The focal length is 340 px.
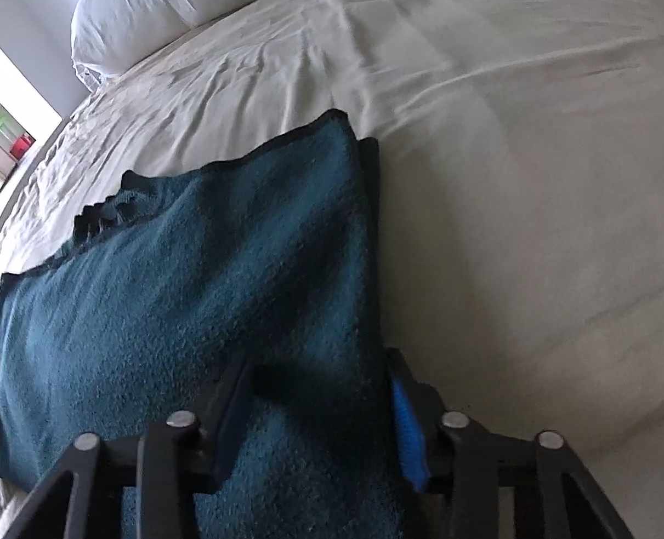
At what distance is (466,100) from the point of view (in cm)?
20.2

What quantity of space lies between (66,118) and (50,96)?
0.187 m

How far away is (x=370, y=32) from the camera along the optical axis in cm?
31.9

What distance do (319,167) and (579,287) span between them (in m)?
0.148

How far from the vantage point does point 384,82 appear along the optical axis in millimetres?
248

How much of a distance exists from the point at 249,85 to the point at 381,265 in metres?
0.305

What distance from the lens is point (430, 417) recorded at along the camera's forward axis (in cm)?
7.8

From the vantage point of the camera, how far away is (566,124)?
162 mm

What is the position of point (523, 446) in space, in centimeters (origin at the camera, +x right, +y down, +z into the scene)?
(4.9, 4.5, 6.7)

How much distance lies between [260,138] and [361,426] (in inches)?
9.43

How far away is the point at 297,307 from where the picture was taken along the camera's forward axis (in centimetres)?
13.7

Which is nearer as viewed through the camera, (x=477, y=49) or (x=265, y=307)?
(x=265, y=307)

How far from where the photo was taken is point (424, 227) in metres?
0.163

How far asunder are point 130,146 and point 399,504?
49.4cm

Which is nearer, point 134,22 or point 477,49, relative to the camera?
point 477,49

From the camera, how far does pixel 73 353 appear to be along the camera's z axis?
0.563ft

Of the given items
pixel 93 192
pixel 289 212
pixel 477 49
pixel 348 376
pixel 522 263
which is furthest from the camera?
pixel 93 192

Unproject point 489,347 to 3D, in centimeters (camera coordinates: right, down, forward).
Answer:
(6.4, 3.1, 12.3)

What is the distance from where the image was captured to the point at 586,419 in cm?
9.1

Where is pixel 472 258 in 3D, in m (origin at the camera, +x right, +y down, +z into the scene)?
(0.064, -0.005, 0.145)

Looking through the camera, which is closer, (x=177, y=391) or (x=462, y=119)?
(x=177, y=391)

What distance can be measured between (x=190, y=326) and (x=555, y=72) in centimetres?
30.9

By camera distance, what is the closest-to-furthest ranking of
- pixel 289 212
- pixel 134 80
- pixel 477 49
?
pixel 289 212 < pixel 477 49 < pixel 134 80
